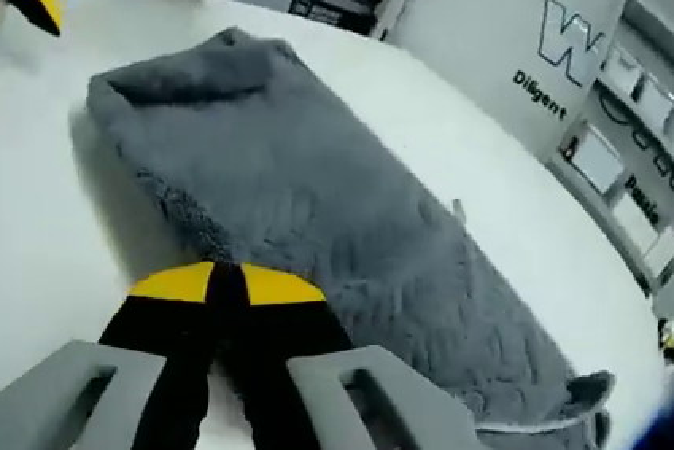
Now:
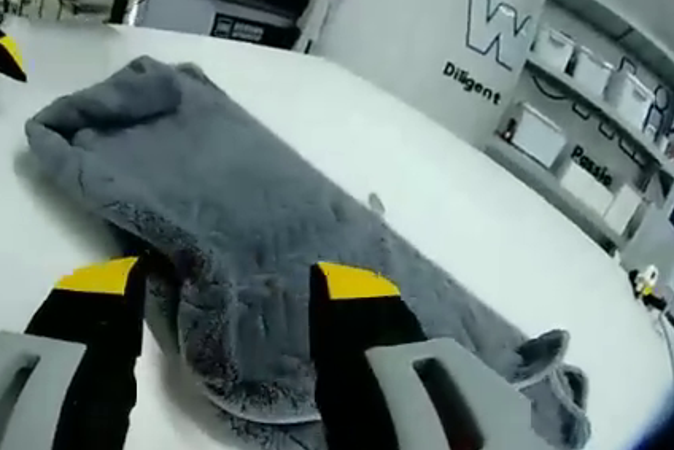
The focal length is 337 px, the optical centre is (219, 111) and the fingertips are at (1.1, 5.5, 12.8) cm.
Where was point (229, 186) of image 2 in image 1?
[319, 177]
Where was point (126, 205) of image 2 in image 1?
[199, 189]
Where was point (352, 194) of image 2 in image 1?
[437, 197]
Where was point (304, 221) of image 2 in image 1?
[392, 223]
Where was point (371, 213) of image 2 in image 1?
[454, 221]
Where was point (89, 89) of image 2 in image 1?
[173, 57]
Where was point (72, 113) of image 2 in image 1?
[151, 81]
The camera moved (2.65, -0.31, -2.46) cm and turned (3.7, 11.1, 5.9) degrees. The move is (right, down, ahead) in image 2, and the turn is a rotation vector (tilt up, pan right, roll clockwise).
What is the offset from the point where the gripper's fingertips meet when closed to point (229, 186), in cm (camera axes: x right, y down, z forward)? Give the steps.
Match in image 1: (319, 177)
Lens distortion: too large to triangulate
Estimated depth: about 28.9 cm
Right of the camera: about 0.9 cm
Down from the camera: about 6.6 cm
Offset = (right, down, depth) - fingertips = (0.9, 6.6, 28.9) - (1.1, 5.5, 12.8) = (-0.2, 1.1, 16.1) cm
If I closed now, would that point be between the fingertips? no
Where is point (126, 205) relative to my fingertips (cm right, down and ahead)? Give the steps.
Match in image 1: (199, 189)
Lens distortion: too large to triangulate
Estimated depth: about 19.2 cm
Right of the camera: about -5.6 cm
Down from the camera: about 5.7 cm
Offset = (right, down, depth) - fingertips = (-5.6, 5.7, 19.2) - (1.1, 5.5, 12.8) = (-6.7, 0.2, 6.4) cm
If I closed now, would that point be between the fingertips? no
